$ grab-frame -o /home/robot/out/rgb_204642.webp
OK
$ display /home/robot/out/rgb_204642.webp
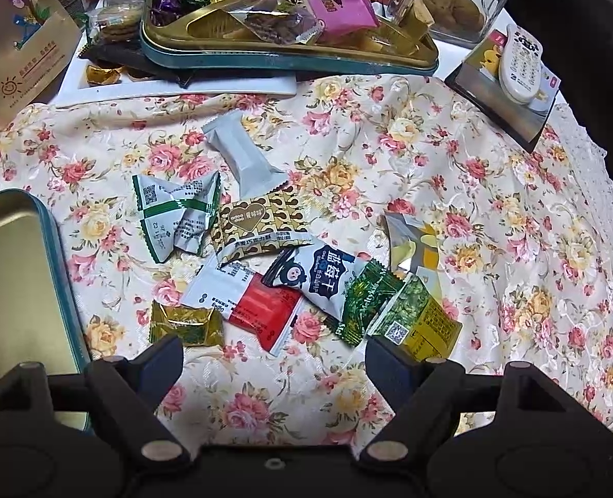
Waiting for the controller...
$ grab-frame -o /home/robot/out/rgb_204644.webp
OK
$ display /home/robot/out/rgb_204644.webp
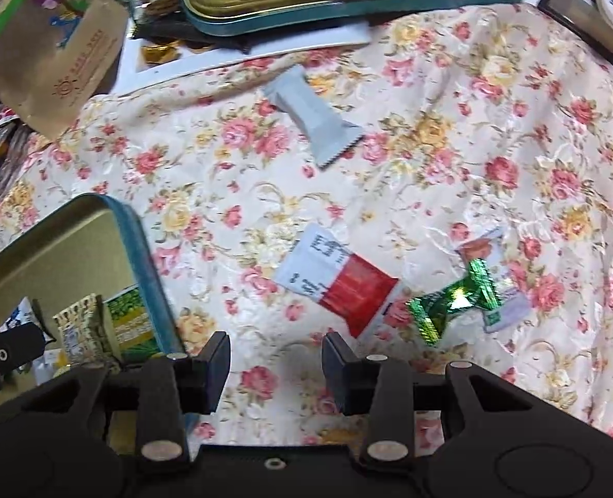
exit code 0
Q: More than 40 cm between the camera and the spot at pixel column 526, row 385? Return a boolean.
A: False
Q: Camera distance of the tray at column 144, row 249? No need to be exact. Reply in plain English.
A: Somewhere near 27 cm.
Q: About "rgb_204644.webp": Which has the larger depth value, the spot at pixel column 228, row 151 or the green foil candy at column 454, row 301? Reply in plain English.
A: The spot at pixel column 228, row 151, by depth.
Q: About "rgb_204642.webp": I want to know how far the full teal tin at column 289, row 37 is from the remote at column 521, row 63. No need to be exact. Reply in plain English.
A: Best guess: 25 cm.
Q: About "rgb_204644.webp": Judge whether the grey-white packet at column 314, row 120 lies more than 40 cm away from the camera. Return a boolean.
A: False
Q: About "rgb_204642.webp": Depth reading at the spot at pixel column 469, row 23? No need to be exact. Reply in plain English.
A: Roughly 40 cm from the viewpoint.
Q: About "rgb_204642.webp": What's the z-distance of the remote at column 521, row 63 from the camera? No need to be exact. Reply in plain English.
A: Maybe 33 cm.
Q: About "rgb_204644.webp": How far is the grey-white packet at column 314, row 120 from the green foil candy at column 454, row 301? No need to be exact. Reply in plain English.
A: They're about 15 cm apart.
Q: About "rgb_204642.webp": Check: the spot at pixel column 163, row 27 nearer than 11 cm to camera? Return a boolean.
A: False
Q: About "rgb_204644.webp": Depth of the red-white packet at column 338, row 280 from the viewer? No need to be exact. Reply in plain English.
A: About 24 cm from the camera.
